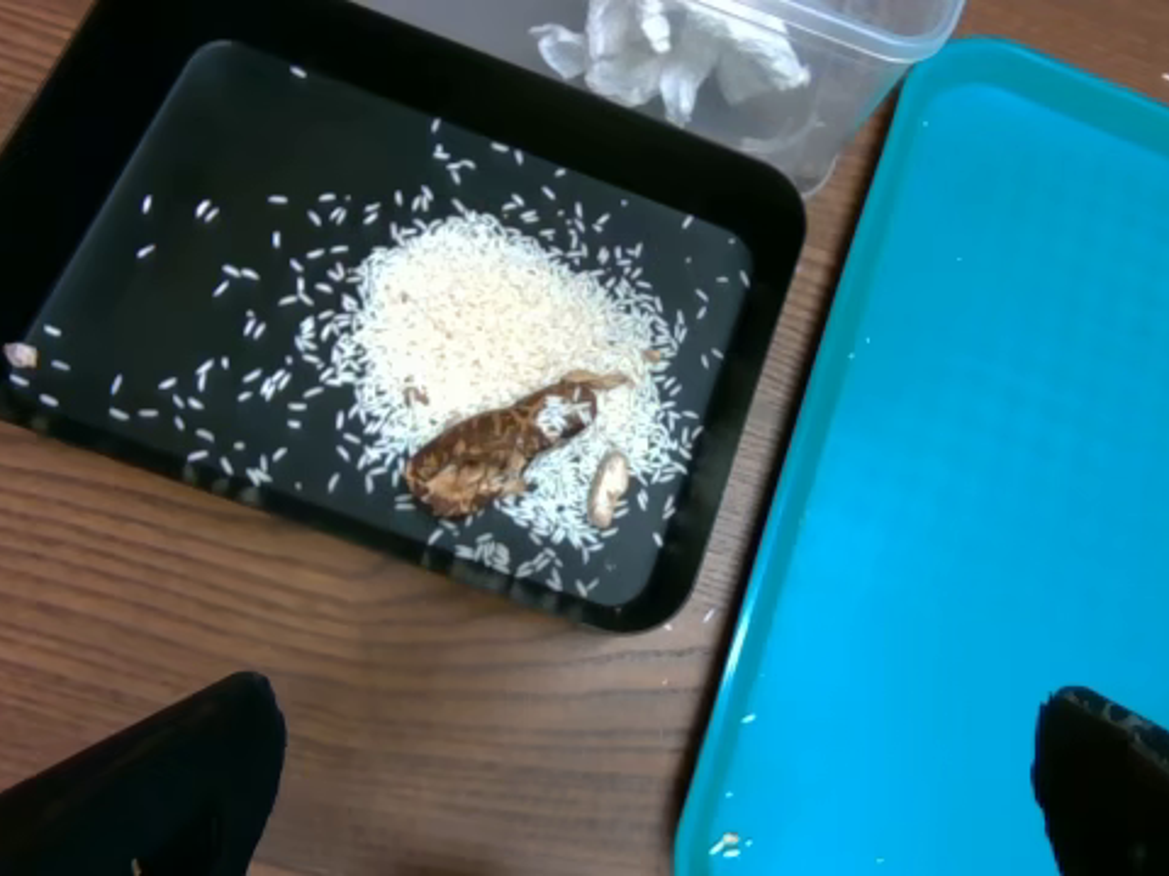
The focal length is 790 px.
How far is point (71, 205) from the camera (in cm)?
28.8
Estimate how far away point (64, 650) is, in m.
0.27
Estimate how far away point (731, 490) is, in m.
0.32
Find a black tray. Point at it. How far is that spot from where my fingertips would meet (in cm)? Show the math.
Where the fingertips would meet: pixel (655, 719), depth: about 9.5 cm
Black tray: pixel (176, 120), depth: about 31.1 cm
Ahead = object depth - fingertip depth = 31.1 - 9.5 = 21.6 cm
Right of the fingertips: about -19.2 cm
Down from the fingertips: about -16.0 cm
Distance = sqrt(ahead^2 + right^2 + down^2) = sqrt(21.6^2 + (-19.2)^2 + (-16.0)^2) = 33.0 cm
